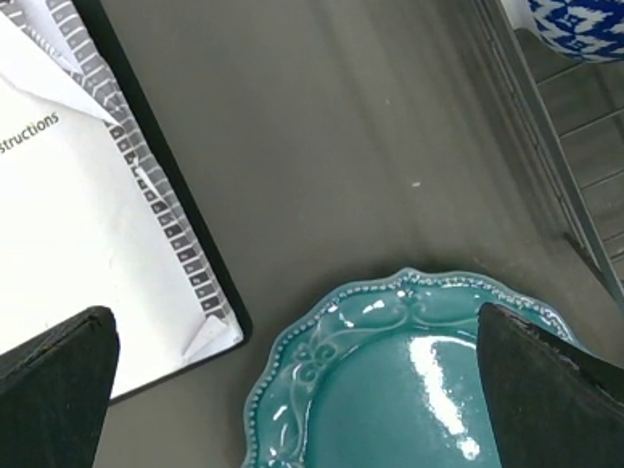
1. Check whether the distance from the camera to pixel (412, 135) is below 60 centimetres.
Yes
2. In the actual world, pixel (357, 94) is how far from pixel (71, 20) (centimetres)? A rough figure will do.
Roughly 16 centimetres.
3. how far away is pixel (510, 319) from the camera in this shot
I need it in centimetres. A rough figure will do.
The depth is 13 centimetres.
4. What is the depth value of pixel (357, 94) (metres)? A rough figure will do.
That's 0.36 metres.
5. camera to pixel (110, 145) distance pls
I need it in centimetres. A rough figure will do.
About 34 centimetres from the camera.
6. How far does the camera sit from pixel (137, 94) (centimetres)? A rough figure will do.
Around 37 centimetres.
